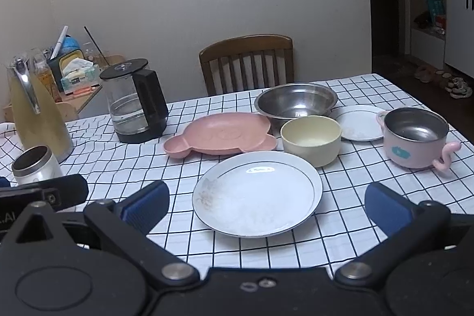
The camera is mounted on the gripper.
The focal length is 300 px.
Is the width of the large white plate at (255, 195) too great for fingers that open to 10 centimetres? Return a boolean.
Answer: True
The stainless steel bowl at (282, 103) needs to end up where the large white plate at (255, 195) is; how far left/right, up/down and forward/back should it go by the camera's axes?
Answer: Left: 5.5 centimetres, then down: 15.8 centimetres, then back: 25.2 centimetres.
